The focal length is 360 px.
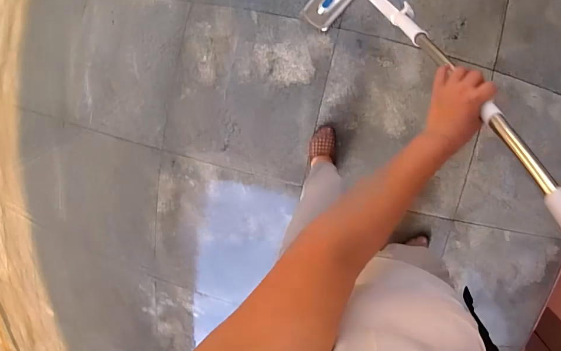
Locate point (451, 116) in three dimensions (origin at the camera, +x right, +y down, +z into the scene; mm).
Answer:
(223, -78, 433)

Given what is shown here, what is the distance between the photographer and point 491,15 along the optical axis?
3.573 ft

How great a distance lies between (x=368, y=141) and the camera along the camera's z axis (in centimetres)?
126.4

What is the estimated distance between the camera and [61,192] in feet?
5.080

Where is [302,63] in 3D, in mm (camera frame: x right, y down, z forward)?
(71, -401, 1262)

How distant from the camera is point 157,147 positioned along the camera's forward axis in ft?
4.702

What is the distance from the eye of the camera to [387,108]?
124.0 centimetres

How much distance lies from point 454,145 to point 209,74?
1076 mm

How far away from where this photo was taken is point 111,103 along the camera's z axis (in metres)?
1.423

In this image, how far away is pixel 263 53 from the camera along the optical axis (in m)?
1.280

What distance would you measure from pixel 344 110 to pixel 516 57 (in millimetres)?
701

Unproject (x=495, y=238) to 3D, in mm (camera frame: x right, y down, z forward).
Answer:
(856, 273, 1267)

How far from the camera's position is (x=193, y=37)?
1313mm

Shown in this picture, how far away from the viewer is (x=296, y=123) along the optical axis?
1305mm

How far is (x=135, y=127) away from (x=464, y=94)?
1312 mm
